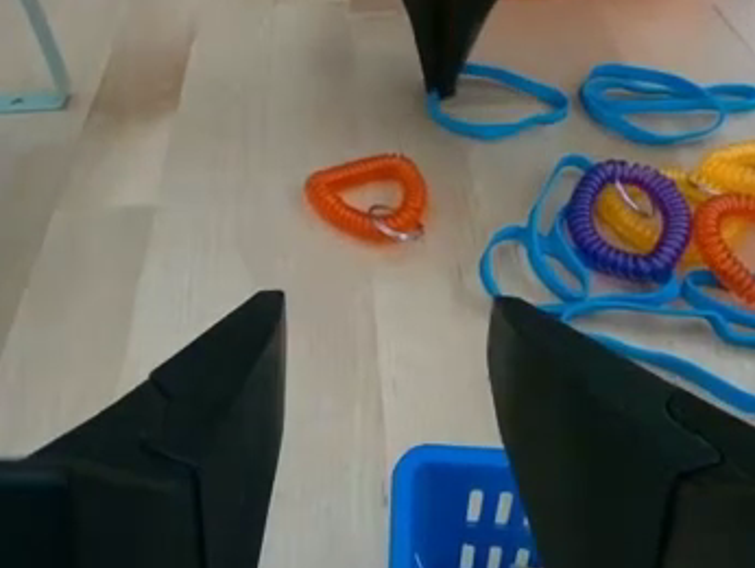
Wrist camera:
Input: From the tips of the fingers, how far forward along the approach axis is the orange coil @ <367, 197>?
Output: Around 0.198 metres
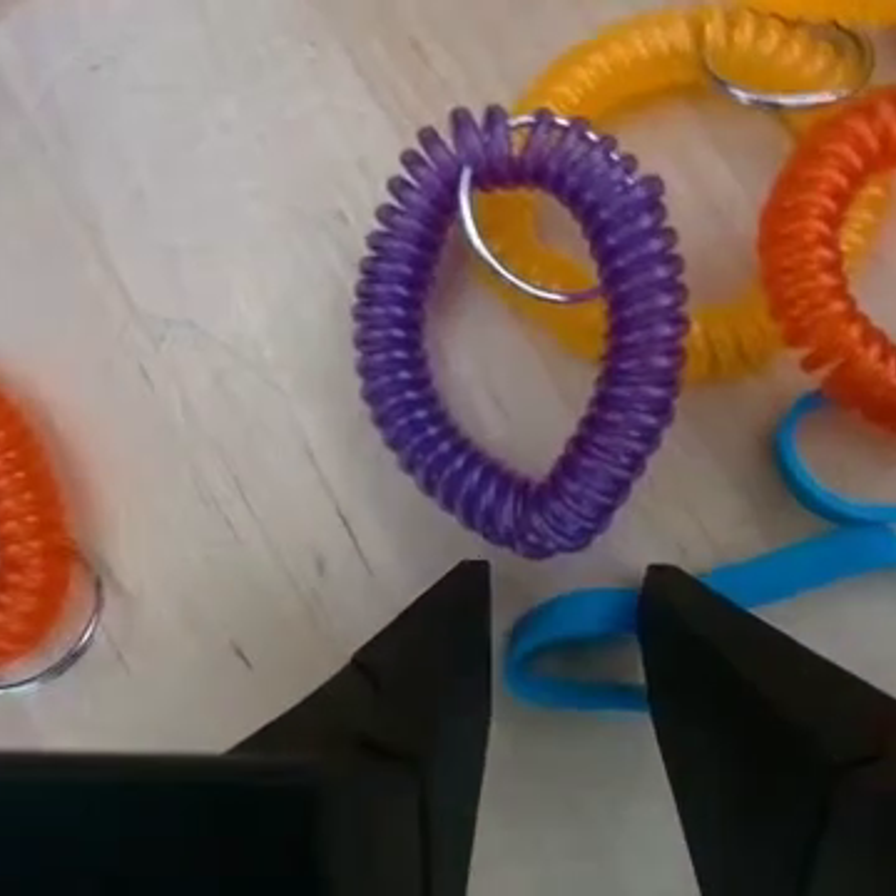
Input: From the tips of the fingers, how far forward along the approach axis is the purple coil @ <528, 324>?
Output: Around 0.007 metres
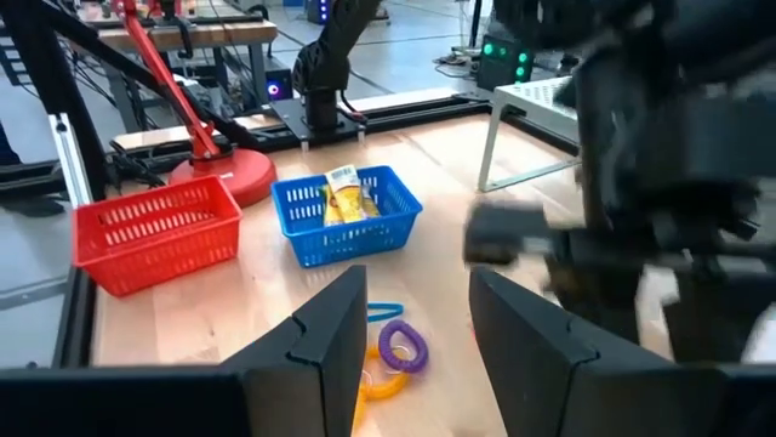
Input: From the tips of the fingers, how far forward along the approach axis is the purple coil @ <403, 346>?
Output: Around 0.191 metres
